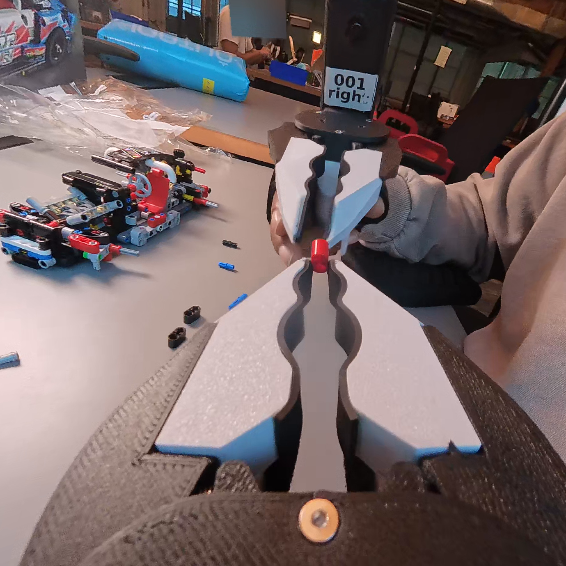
### Which is closest to the camera between the small red Lego connector near (319, 252) and the partly built Lego car chassis near (98, 207)?
A: the small red Lego connector
B: the partly built Lego car chassis
A

### Give me the range from the camera to the spot at (459, 316).
A: 35.0 centimetres
B: 13.8 centimetres
C: 22.0 centimetres
D: 55.7 centimetres
A

### How much distance separates the camera from the spot at (77, 264)?
A: 50.3 centimetres
B: 30.4 centimetres
C: 18.4 centimetres
B

### Is the spot at (428, 470) less than 10 centimetres out from the lens?
A: Yes
B: No
A

### Please tell me the depth of the spot at (127, 538) as seen from the camera.
A: 5.0 centimetres
B: 9.4 centimetres
A

### Is the camera closer to the spot at (83, 273) than to the spot at (470, 265)?
A: No
B: Yes
B

